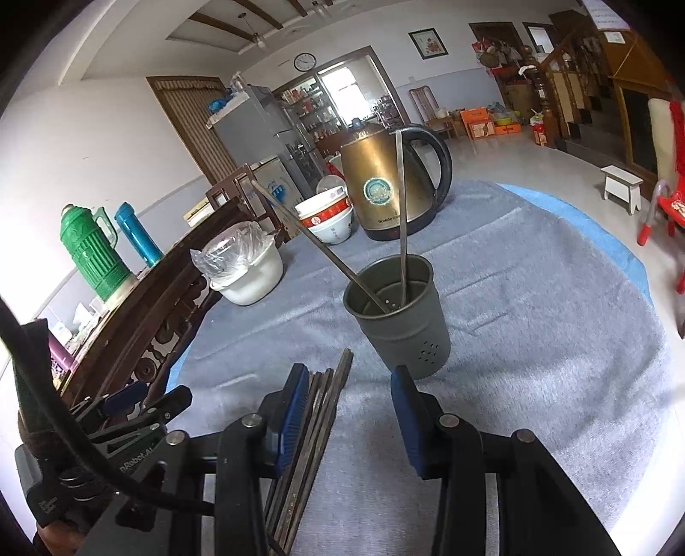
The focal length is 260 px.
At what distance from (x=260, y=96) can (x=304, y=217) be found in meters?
2.869

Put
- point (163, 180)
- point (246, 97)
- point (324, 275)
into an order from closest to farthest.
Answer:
1. point (324, 275)
2. point (163, 180)
3. point (246, 97)

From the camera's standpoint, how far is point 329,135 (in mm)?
3780

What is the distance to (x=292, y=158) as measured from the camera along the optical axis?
8.328 feet

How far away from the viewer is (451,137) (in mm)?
3429

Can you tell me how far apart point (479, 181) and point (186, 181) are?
234.7 cm

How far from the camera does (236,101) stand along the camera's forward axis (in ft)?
6.735

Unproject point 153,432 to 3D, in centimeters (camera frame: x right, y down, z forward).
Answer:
(-11.5, 7.8, 11.0)

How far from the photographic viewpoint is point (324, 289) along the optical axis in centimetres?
46.0

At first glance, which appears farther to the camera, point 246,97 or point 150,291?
point 246,97

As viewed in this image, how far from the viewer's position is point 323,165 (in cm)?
361.6

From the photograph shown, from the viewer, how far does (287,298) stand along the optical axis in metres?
0.499

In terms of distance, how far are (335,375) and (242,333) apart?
266 millimetres

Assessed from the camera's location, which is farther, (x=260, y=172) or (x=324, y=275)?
(x=260, y=172)

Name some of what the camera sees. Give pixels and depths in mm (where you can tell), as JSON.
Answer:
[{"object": "dark metal holder", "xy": [396, 308]}, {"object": "blue bottle", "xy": [137, 235], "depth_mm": 588}, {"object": "green flask", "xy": [92, 252]}, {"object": "brass-coloured kettle", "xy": [385, 184], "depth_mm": 415}, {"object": "white pot", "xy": [253, 274], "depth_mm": 509}]

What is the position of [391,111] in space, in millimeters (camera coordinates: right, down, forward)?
(764, -3232, 3577)

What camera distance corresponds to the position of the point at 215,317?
1.987ft

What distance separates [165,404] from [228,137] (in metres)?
3.166
